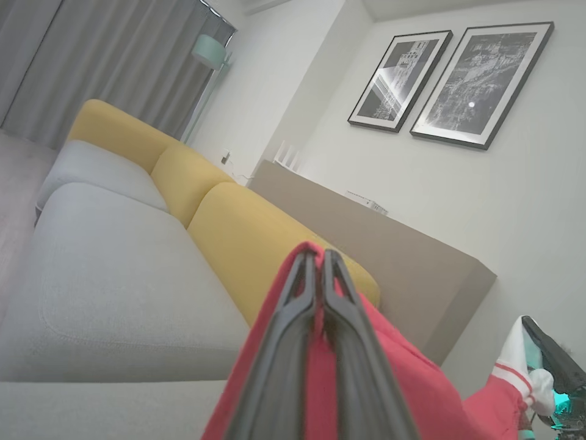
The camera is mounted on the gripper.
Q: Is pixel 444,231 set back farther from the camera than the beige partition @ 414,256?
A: Yes.
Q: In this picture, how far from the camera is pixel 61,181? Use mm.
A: About 1500 millimetres.
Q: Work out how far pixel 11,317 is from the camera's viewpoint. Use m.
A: About 0.65 metres.
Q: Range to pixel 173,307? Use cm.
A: About 81 centimetres.
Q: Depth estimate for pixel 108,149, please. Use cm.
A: About 256 centimetres.
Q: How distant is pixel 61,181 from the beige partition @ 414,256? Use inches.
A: About 65 inches.
